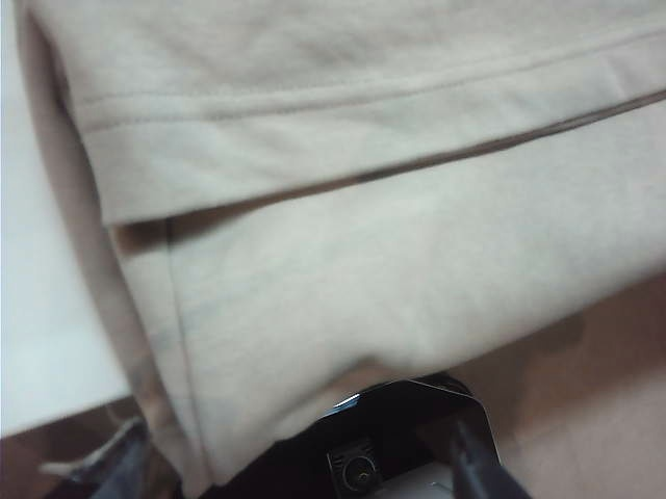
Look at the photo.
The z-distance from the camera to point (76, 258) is 11.5 centimeters.
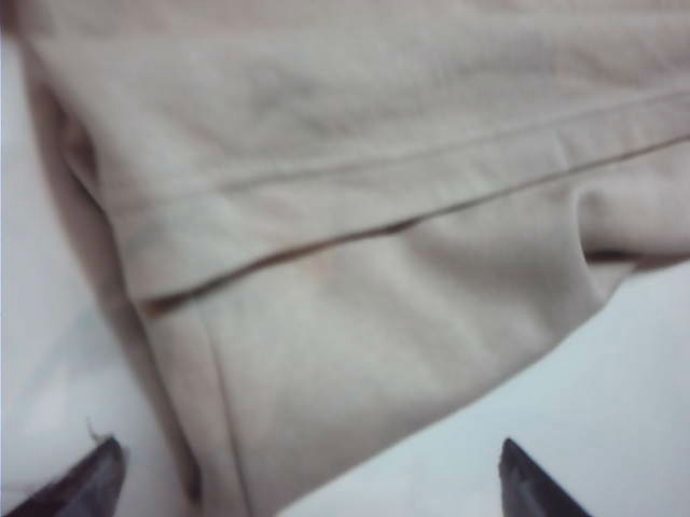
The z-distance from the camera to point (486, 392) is 17.5 centimeters.
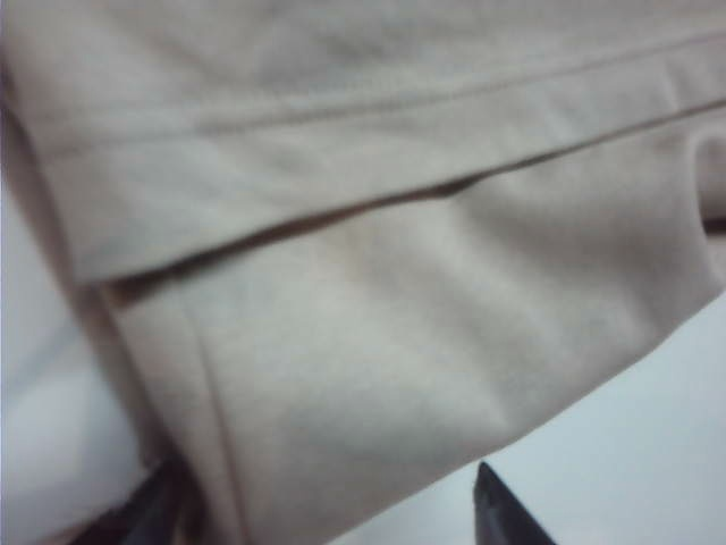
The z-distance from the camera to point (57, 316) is 9.9 centimeters.
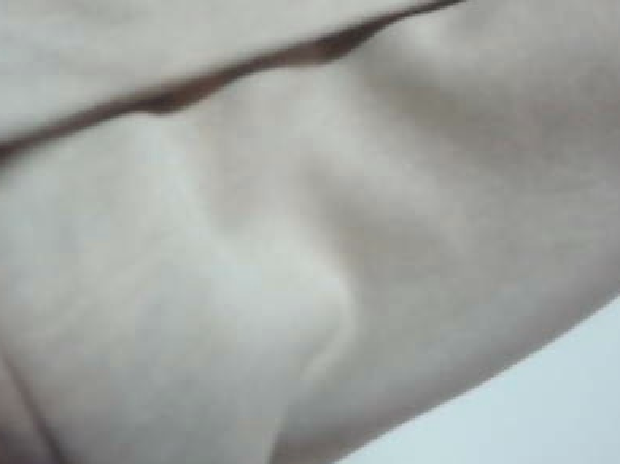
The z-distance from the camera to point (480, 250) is 13.9 centimeters.
